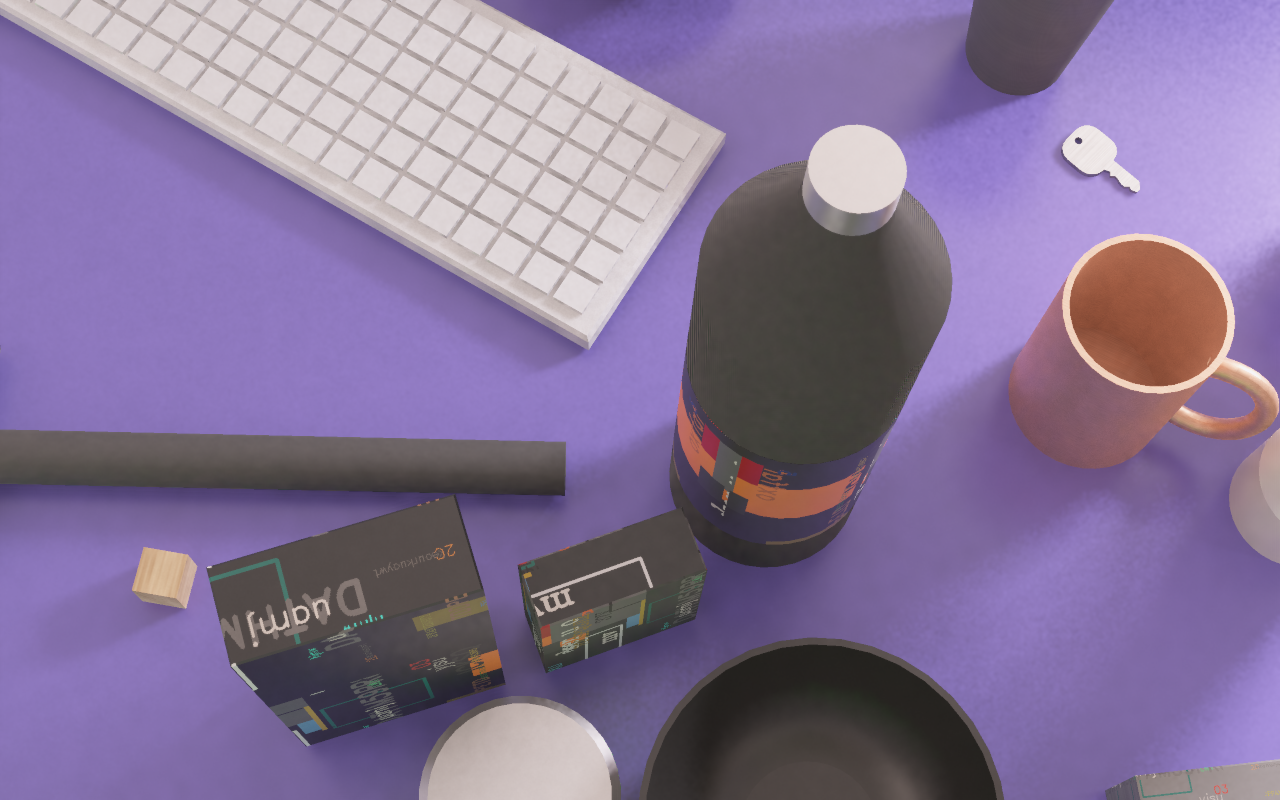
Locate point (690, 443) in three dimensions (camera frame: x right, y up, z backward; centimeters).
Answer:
(2.1, -1.8, -72.8)

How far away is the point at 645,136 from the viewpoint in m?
0.873

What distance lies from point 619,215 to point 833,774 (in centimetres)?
28.0

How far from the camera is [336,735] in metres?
0.782

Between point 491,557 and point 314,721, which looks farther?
point 491,557

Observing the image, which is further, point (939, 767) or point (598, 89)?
point (598, 89)

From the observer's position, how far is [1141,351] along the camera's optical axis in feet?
2.792

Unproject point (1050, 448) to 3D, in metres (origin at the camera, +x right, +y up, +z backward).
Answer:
(0.191, -0.023, -0.831)

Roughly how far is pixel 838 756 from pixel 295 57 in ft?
1.401

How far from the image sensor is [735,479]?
711 mm

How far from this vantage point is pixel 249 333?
85.0 cm

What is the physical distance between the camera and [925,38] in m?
0.915

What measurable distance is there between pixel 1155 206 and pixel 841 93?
166mm

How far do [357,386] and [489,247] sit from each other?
9.1 centimetres

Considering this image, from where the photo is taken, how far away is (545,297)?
2.774 feet

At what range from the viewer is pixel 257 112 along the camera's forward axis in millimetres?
872

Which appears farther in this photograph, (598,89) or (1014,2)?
(598,89)
